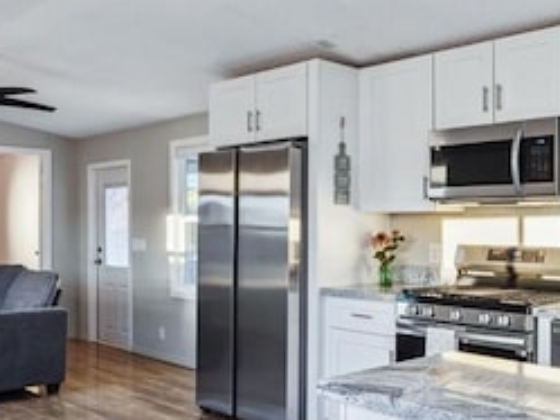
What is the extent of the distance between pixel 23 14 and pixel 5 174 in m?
5.74

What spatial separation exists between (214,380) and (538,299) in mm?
2143

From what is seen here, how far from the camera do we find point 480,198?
376 centimetres

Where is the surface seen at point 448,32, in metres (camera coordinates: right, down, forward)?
(0.92, -0.97, 3.84)

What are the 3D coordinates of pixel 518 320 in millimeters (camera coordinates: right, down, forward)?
(1129, 520, 3345)

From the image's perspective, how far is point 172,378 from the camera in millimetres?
5885

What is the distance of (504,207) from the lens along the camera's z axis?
4.06 metres

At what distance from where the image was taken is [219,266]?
458 cm

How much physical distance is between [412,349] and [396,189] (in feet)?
3.18

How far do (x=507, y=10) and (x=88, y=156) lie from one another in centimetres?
541

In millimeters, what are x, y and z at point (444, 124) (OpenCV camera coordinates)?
(924, -481, 3966)

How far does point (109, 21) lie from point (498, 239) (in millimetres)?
2594

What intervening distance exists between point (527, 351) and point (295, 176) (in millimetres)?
1613

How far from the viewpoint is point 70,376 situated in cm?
599

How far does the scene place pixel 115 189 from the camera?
7.45 m

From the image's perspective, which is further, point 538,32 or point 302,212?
point 302,212

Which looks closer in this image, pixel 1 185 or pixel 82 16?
pixel 82 16

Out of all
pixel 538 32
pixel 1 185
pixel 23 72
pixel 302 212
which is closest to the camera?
pixel 538 32

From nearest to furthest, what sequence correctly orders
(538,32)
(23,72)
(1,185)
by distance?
(538,32)
(23,72)
(1,185)

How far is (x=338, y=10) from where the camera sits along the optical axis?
3643mm

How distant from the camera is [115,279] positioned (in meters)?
7.41

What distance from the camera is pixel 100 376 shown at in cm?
598

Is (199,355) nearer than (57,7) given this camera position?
No
